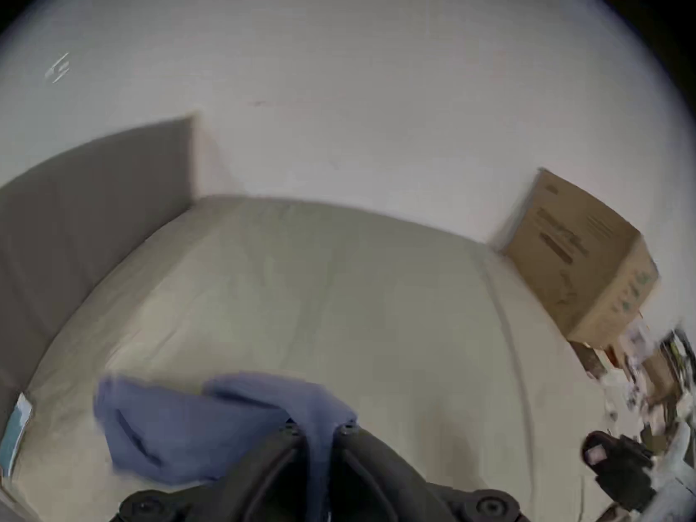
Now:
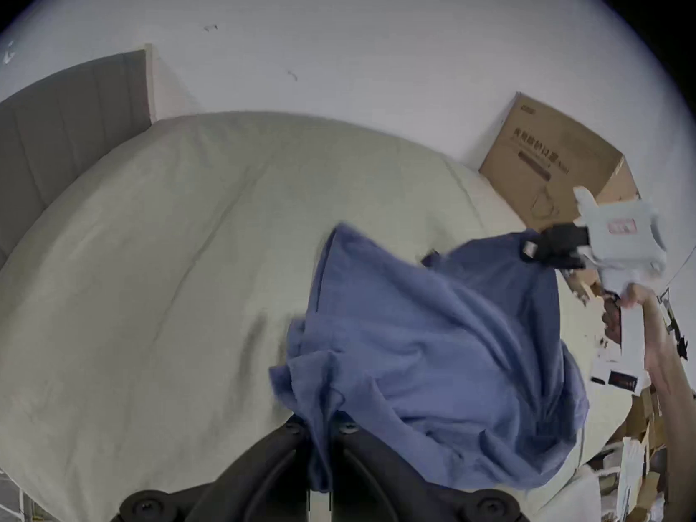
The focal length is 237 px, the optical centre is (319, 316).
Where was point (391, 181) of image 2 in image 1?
[429, 302]
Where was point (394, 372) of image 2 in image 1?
hidden
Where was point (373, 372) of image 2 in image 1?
hidden
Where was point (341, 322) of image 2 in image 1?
hidden
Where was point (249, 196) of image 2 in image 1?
[311, 340]
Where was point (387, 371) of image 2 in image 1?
hidden
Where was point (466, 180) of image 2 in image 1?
[492, 272]
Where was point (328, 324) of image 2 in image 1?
hidden
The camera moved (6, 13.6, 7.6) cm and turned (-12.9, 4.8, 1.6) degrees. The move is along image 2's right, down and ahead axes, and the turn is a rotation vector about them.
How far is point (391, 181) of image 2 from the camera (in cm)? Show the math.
Same point in image 1: (429, 302)
Lens distortion: too large to triangulate
Depth ≈ 45.3 cm
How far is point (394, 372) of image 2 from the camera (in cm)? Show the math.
Same point in image 1: hidden, so can't triangulate
Depth ≈ 20.3 cm
